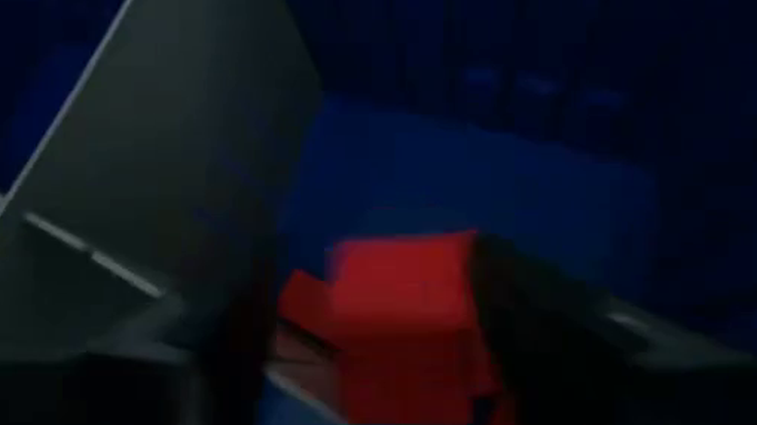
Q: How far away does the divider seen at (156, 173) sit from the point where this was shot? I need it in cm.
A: 21.0 centimetres.
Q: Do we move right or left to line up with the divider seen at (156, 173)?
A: Left.
